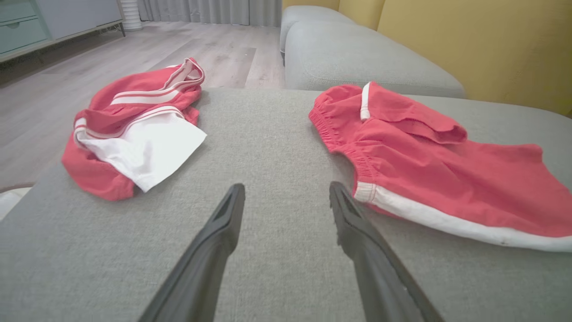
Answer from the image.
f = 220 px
Identify the one closer to the camera: the surface at column 282, row 129 or the surface at column 223, row 253. Answer in a sentence.
=> In the comparison between the surface at column 282, row 129 and the surface at column 223, row 253, the closer to the camera is the surface at column 223, row 253.
Identify the one closer to the camera: the surface at column 262, row 66 or the surface at column 389, row 180. Answer in a sentence.
=> In the comparison between the surface at column 262, row 66 and the surface at column 389, row 180, the closer to the camera is the surface at column 389, row 180.
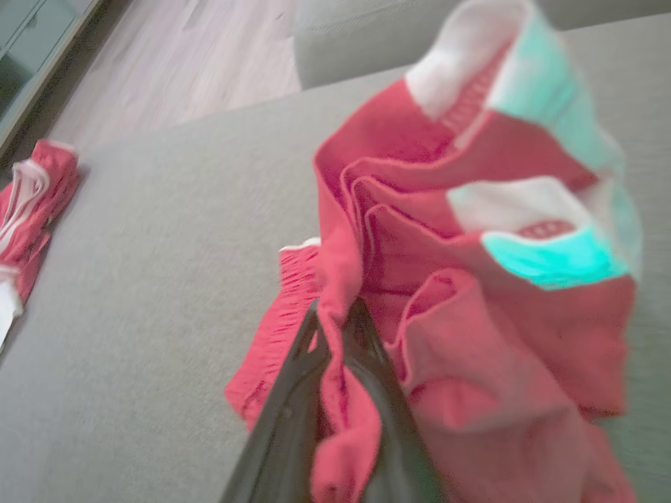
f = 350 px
Identify the one closer to the camera: the surface at column 116, row 56 or the surface at column 607, row 81. Answer in a sentence.
=> In the comparison between the surface at column 116, row 56 and the surface at column 607, row 81, the closer to the camera is the surface at column 607, row 81.
Identify the one closer to the camera: the surface at column 133, row 185 or the surface at column 300, row 19. Answer in a sentence.
=> In the comparison between the surface at column 133, row 185 and the surface at column 300, row 19, the closer to the camera is the surface at column 133, row 185.
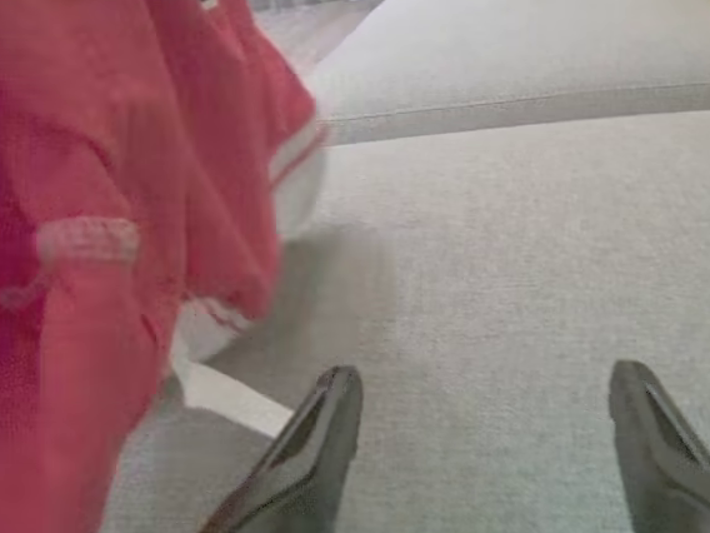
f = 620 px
Identify the one closer to the camera: the surface at column 459, row 354 or the surface at column 354, row 285. Answer in a sentence.
=> In the comparison between the surface at column 459, row 354 and the surface at column 354, row 285, the closer to the camera is the surface at column 459, row 354.
Identify the one closer to the camera: the surface at column 136, row 497 or the surface at column 313, row 443. Answer in a sentence.
=> In the comparison between the surface at column 136, row 497 and the surface at column 313, row 443, the closer to the camera is the surface at column 313, row 443.
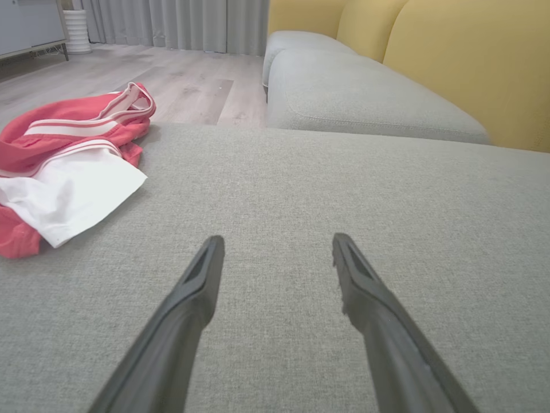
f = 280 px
Identify the one closer to the camera: the surface at column 35, row 94 or the surface at column 93, row 81. Answer in a sentence.
=> In the comparison between the surface at column 35, row 94 and the surface at column 93, row 81, the closer to the camera is the surface at column 35, row 94.
Identify the one closer to the camera: the surface at column 488, row 393 or the surface at column 23, row 272. Answer in a sentence.
=> In the comparison between the surface at column 488, row 393 and the surface at column 23, row 272, the closer to the camera is the surface at column 488, row 393.
